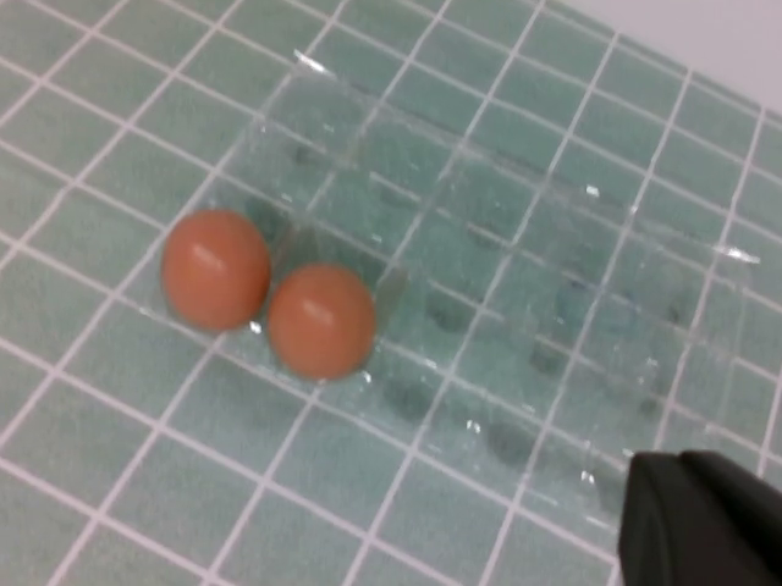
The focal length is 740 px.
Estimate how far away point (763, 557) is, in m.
0.09
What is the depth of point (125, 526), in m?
0.28
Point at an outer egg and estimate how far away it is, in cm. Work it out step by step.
Position in the image: (216, 270)
Opposite edges: (216, 209), (216, 331)
Span in the image = 331 - 209 = 122 px
Physical span ≈ 4.9 cm
Distance = focal length · physical span / span in the image = 740 · 4.9 / 122 = 29.7 cm
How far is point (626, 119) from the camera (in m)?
0.42
